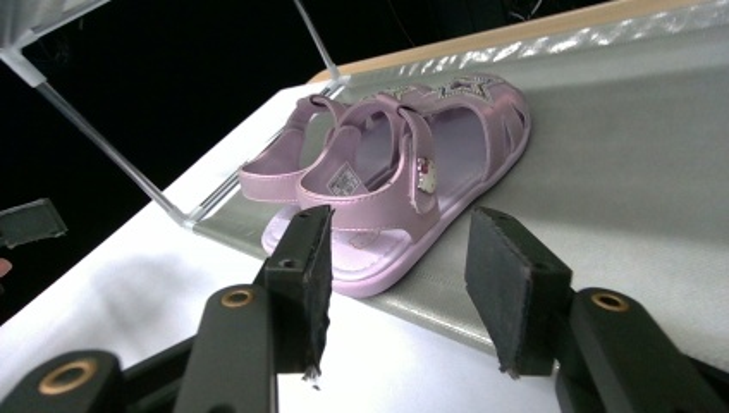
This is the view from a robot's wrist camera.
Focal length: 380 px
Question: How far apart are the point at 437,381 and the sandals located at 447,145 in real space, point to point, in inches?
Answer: It comes to 6.4 inches.

